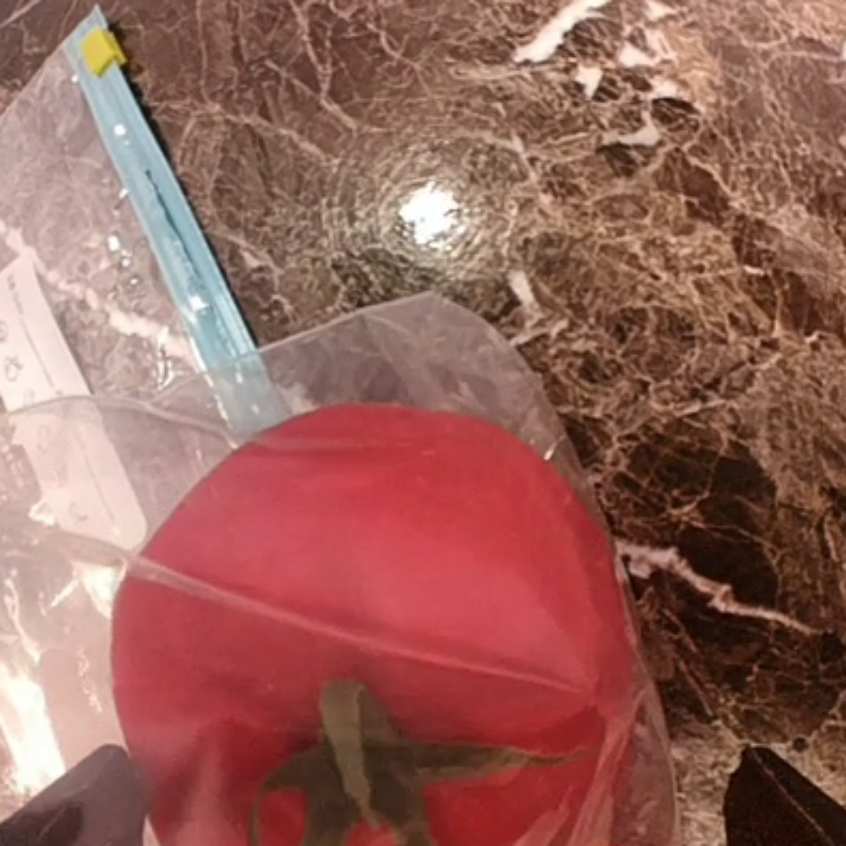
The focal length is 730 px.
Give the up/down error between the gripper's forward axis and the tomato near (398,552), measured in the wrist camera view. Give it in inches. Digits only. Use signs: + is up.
+1.4
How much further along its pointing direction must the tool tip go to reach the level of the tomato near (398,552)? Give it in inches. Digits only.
0.5
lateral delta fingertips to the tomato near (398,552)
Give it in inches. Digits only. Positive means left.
+0.2
